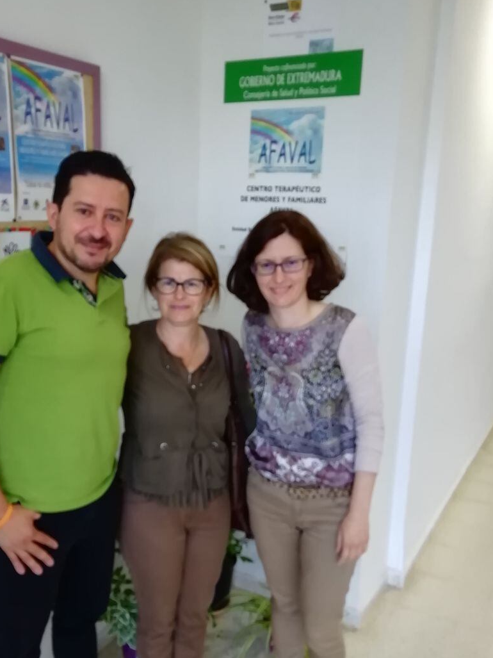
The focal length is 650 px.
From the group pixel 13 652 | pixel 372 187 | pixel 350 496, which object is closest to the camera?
pixel 13 652

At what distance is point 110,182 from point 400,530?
1.95m

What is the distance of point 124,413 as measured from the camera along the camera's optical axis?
1.63 metres

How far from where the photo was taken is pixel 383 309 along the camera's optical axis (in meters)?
2.20

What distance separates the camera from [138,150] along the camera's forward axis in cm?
215

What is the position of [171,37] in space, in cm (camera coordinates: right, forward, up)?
(-26, 225, 98)

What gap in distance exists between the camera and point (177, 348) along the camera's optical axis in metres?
1.61

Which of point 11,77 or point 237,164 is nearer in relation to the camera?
point 11,77

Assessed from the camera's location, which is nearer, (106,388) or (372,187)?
(106,388)

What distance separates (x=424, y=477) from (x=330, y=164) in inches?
57.7

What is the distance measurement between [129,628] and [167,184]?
146cm

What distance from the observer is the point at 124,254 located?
6.98 ft

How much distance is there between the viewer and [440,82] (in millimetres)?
2349

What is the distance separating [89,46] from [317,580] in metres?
1.60

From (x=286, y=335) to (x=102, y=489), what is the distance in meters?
0.58

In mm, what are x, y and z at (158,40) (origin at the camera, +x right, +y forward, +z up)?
(-291, 2185, 947)

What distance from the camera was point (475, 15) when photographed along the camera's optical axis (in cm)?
261

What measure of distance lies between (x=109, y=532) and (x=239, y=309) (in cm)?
113

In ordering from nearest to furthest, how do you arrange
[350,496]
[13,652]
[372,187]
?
[13,652], [350,496], [372,187]

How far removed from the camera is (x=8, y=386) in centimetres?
131

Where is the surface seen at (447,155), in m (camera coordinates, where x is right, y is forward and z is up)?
(0.74, 2.49, 0.64)

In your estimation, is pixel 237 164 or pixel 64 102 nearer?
pixel 64 102

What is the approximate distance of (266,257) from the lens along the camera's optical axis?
1567mm
